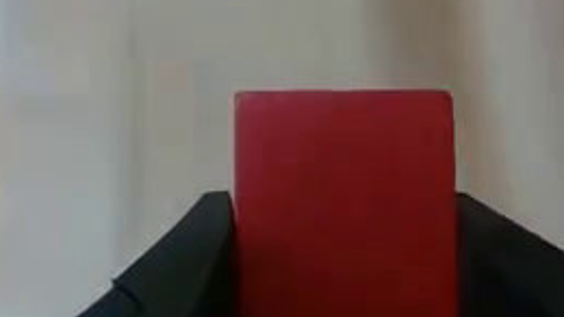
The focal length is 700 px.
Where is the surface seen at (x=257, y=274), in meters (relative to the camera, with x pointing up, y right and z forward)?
(-0.015, -0.003, 0.094)

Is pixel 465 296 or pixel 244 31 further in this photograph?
pixel 244 31

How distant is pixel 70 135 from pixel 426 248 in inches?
6.50

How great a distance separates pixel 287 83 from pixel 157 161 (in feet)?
0.18

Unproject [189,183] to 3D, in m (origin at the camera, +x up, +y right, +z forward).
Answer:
(-0.008, -0.031, 0.234)

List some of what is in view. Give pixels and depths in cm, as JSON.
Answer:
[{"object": "red block", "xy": [343, 281], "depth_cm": 9.3}]

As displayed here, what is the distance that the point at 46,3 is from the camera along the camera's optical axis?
0.24 m

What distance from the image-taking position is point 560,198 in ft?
0.84

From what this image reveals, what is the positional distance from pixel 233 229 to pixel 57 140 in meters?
0.15

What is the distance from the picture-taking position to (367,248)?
0.09 m

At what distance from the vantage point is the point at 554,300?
2.83 inches

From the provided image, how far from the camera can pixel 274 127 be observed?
0.317 feet

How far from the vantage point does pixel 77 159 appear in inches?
9.03

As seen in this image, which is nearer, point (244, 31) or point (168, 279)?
point (168, 279)

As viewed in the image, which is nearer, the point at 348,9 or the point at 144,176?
the point at 144,176

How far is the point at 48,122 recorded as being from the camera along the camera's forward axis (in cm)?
23.1

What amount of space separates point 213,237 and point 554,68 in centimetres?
22.3

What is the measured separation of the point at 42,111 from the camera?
0.761ft
